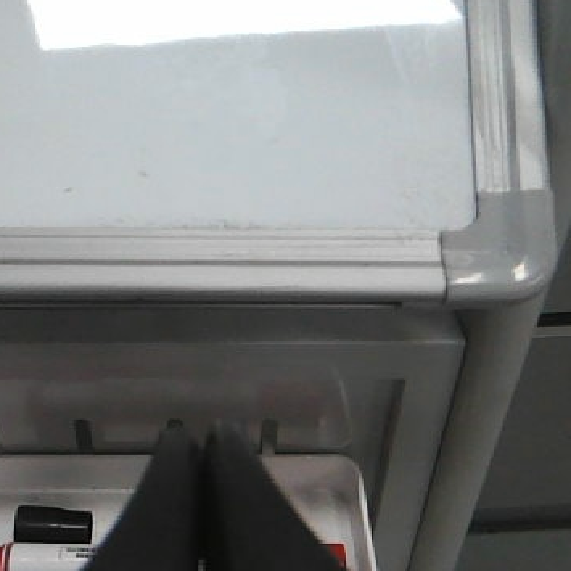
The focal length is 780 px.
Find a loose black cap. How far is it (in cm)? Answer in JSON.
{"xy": [52, 521], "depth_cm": 33.8}
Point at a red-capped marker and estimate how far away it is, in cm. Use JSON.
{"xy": [47, 560], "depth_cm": 32.6}
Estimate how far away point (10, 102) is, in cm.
23.3
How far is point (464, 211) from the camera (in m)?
0.224
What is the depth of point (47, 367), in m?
0.297
